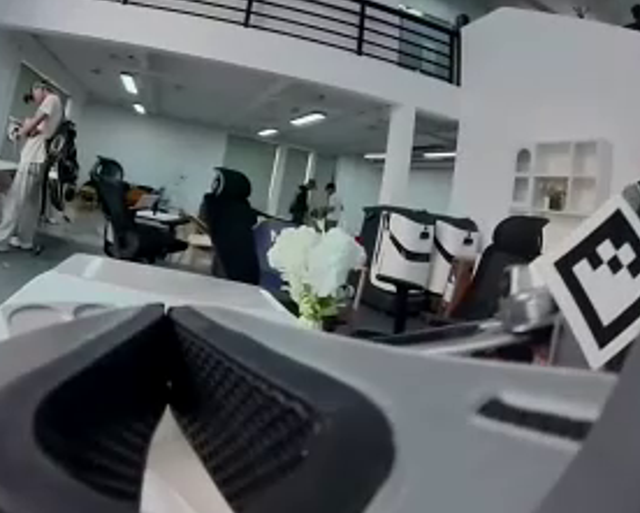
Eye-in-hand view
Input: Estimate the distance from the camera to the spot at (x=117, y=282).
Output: Around 78 cm
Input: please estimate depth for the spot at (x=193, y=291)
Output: Around 90 cm
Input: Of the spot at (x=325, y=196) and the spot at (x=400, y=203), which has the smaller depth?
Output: The spot at (x=400, y=203)
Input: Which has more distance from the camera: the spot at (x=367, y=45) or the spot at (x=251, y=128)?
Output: The spot at (x=251, y=128)
